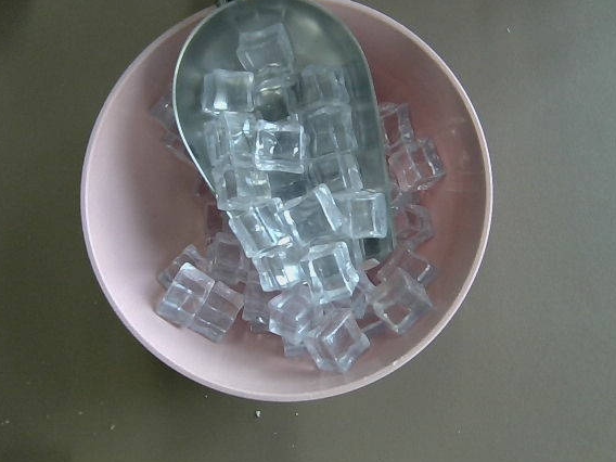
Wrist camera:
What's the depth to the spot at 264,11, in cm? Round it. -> Around 24cm.
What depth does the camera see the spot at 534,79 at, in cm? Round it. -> Around 34cm.
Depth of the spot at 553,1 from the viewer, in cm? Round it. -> Around 34cm.
